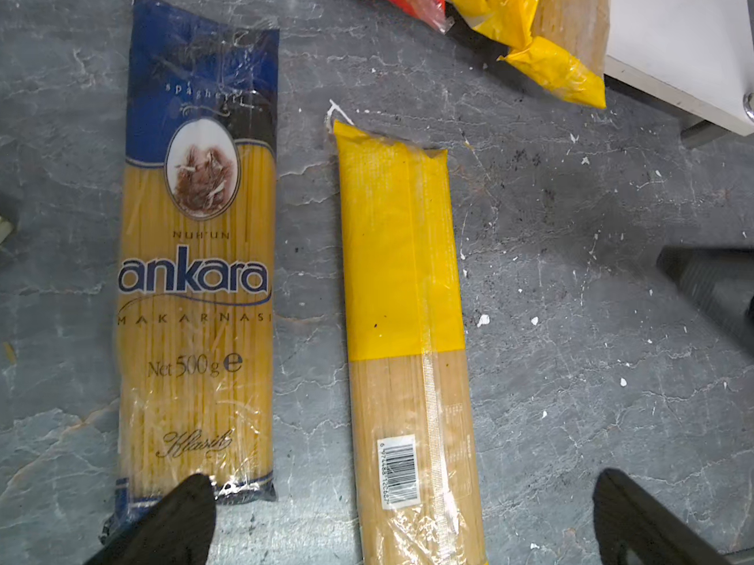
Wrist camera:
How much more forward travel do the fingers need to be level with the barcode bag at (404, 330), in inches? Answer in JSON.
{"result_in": 6.0}
